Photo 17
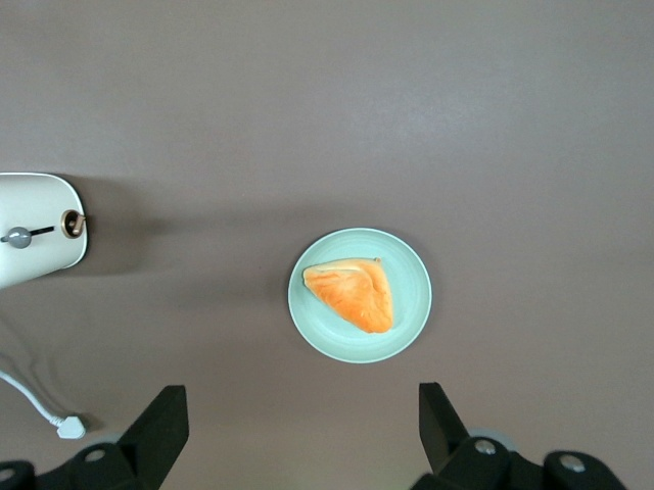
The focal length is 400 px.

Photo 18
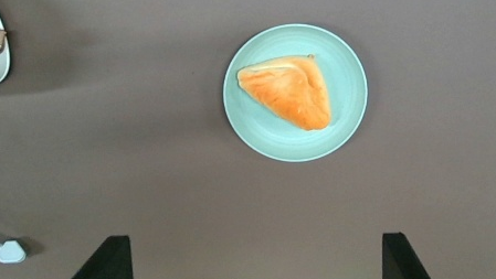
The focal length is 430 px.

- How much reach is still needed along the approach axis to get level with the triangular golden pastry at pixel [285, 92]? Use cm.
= 41.6
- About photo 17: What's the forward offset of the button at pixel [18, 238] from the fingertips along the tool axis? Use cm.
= 27.9
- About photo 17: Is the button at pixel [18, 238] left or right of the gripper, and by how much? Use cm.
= 33.8 left
